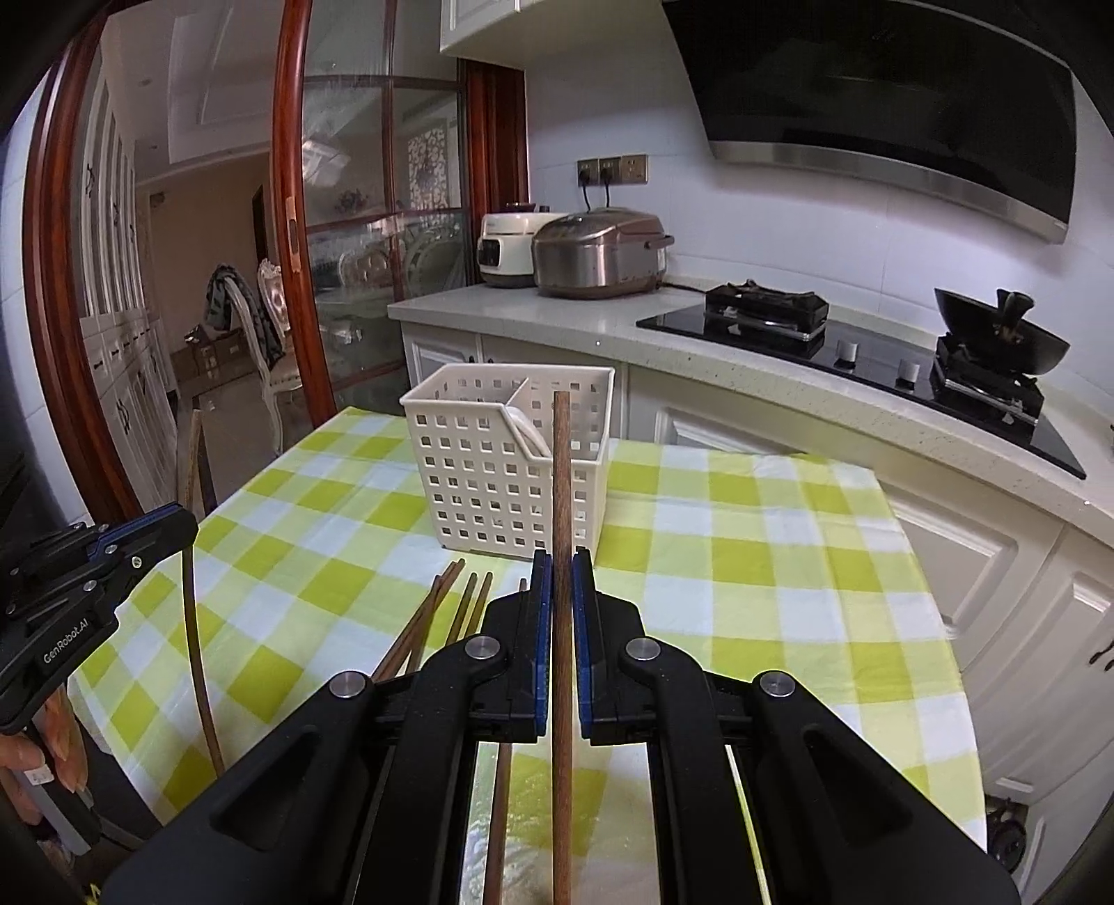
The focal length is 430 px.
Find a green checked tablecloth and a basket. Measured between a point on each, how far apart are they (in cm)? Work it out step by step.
Green checked tablecloth: pixel (732, 557), depth ≈ 35.1 cm
Basket: pixel (509, 467), depth ≈ 31.2 cm
Difference in the image plane ≈ 20.5 cm
Depth difference = 35.1 - 31.2 = 3.9 cm
Total distance = √(difference in the image plane² + depth difference²) = √(20.5² + 3.9²) = 20.9 cm
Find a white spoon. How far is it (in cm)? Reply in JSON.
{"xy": [523, 425], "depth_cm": 29.1}
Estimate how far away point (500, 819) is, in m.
0.17
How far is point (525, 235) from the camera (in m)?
1.05
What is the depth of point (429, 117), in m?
1.06
